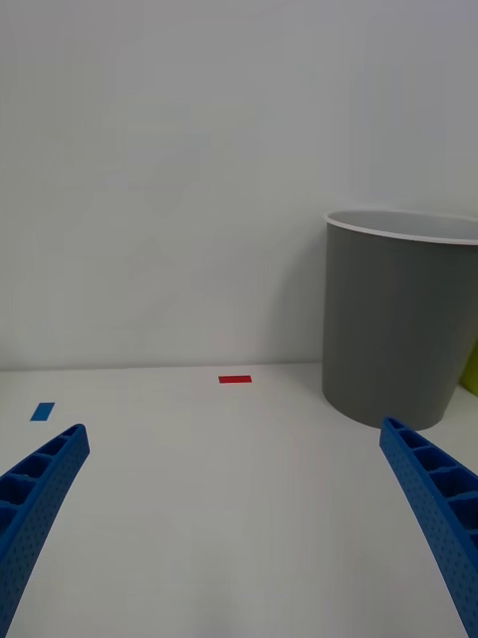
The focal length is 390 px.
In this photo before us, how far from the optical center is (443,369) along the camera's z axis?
1.384 ft

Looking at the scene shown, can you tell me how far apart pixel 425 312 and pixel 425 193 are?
0.233 meters

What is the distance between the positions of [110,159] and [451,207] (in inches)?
18.15

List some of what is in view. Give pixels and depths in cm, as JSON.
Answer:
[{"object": "gray bin", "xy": [399, 328], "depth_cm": 40.1}]

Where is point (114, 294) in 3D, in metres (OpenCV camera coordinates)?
(-0.168, -0.036, 0.531)

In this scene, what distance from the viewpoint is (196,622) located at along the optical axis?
258mm

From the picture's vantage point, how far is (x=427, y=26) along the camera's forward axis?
17.87 inches

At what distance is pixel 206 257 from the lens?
528 millimetres

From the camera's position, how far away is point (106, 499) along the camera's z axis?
0.352m

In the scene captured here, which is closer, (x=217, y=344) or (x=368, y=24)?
(x=368, y=24)

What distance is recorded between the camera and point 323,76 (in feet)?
1.509

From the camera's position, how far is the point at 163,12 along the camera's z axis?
0.416m

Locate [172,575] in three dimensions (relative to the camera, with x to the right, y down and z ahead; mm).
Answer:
(-48, 189, 288)

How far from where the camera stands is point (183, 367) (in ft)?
1.915

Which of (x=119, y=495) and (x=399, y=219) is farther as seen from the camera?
(x=399, y=219)

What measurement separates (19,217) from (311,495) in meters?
0.460

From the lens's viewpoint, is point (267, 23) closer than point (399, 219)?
Yes

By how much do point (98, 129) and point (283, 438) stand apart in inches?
16.31
